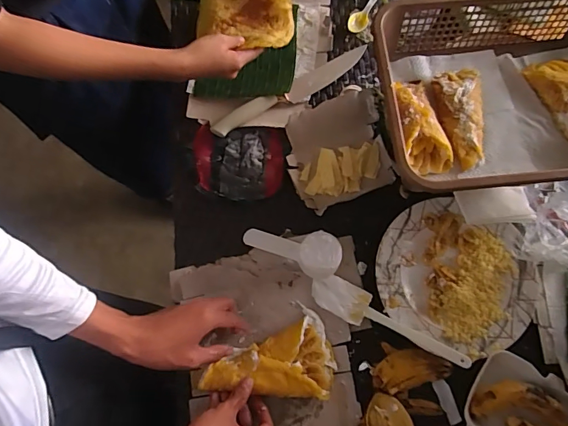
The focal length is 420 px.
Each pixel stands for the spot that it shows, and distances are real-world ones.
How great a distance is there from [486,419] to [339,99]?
500 mm

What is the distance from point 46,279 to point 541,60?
708 mm

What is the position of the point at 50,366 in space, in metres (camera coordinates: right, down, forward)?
(-0.241, 0.159, 0.445)

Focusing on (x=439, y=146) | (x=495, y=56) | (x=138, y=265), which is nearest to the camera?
(x=439, y=146)

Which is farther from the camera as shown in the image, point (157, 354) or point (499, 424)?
point (499, 424)

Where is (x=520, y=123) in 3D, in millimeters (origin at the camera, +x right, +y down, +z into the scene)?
(334, -127, 573)

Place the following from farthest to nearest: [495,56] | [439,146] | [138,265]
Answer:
[138,265] → [495,56] → [439,146]

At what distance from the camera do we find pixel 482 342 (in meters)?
0.566

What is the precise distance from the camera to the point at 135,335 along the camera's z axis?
46.5 centimetres

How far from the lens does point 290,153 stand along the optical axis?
65.2 centimetres

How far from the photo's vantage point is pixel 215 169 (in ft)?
2.131

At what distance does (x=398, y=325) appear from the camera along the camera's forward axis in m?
0.565

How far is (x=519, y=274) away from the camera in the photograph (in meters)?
0.588

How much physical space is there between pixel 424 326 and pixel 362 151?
0.275m

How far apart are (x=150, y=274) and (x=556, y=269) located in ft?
3.723

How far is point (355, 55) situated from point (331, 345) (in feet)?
1.563

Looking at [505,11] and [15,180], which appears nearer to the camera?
[505,11]

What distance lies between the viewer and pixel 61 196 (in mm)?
1421

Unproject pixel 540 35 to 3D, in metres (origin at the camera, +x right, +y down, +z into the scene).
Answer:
(0.380, -0.263, 0.597)

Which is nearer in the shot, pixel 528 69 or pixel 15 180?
pixel 528 69

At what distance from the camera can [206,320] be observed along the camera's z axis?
19.60 inches

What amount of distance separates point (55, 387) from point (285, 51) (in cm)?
57.6

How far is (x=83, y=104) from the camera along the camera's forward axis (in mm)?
681
